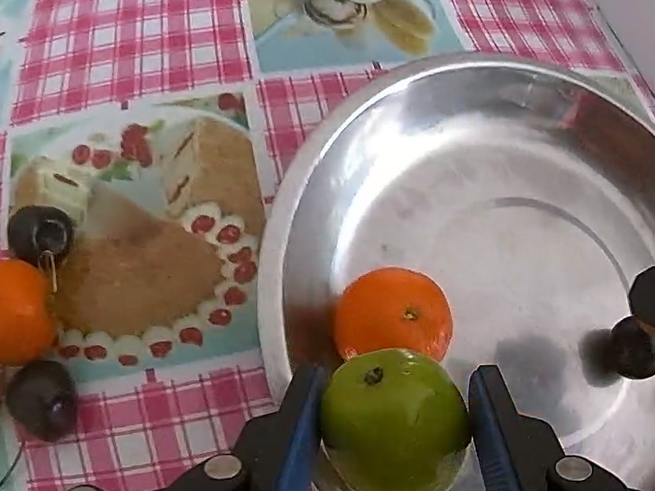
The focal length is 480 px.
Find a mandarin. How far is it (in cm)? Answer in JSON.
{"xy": [392, 313], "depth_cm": 15.3}
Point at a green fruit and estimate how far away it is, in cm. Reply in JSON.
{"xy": [392, 427], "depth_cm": 9.8}
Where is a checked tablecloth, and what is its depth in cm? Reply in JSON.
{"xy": [132, 26], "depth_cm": 20.6}
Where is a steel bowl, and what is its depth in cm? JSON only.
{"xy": [542, 136], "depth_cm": 23.5}
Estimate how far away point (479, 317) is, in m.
0.197
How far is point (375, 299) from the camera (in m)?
0.156
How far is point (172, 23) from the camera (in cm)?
21.3
